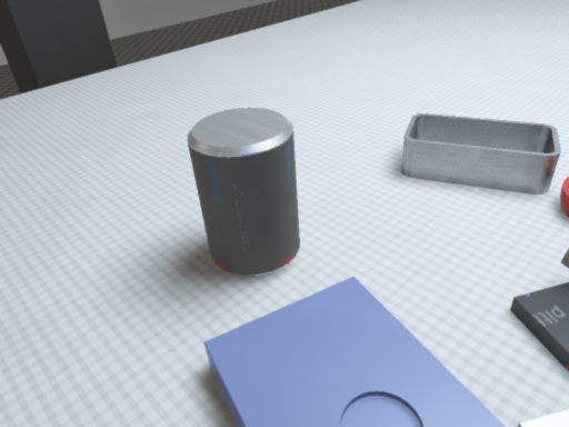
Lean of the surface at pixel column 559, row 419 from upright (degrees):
90°
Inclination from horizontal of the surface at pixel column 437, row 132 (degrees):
90°
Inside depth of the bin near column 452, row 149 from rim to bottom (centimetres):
3.5 centimeters
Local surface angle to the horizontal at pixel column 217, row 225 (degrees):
90°
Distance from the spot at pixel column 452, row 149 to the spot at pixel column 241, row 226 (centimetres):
22.4 centimeters
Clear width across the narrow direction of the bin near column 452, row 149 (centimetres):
6.1 centimeters
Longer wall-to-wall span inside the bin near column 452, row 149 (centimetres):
12.6 centimeters
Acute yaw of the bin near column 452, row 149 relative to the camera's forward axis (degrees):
65°
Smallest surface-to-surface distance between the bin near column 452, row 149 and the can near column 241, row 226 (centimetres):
14.3 centimeters
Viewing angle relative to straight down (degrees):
56°
